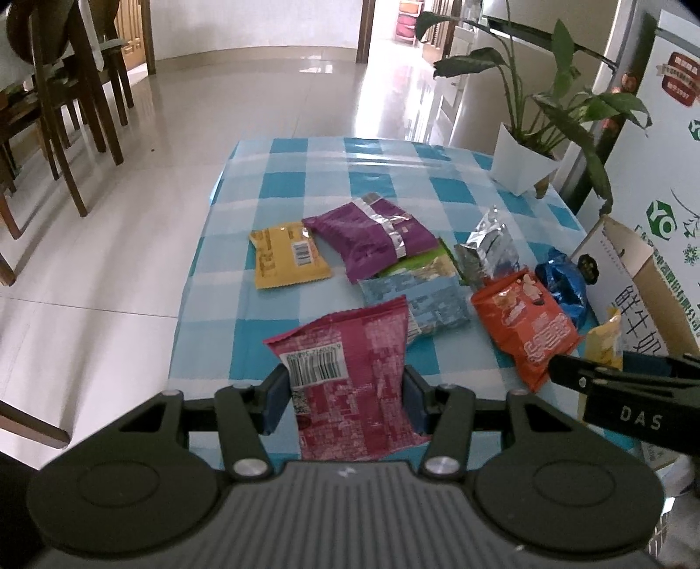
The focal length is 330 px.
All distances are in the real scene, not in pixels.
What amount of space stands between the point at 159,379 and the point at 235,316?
1.223 ft

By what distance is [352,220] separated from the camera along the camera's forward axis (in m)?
0.307

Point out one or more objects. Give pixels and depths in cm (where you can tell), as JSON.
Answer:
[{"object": "cardboard box", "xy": [630, 280]}, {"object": "checked table", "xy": [306, 184], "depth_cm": 39.0}, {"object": "pink-red snack packet", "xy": [350, 385], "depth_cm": 14.1}]

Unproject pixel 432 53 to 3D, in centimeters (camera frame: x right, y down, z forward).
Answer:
(76.8, -217.7, 228.8)

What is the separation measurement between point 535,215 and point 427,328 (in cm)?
31.3

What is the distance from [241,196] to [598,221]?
440 millimetres

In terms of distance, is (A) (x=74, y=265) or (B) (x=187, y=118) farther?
(B) (x=187, y=118)

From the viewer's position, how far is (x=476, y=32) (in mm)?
802

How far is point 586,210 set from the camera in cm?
52.0

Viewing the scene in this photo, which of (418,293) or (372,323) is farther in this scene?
(418,293)

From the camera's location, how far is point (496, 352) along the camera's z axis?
10.35 inches

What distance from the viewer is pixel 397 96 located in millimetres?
1593

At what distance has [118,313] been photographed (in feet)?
1.894

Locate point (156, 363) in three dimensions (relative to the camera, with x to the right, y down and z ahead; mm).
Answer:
(-361, 132, 527)

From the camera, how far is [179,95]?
1.443 metres

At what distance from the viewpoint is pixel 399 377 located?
14.0 centimetres

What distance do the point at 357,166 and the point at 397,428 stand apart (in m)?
0.371

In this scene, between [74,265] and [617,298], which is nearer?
[617,298]
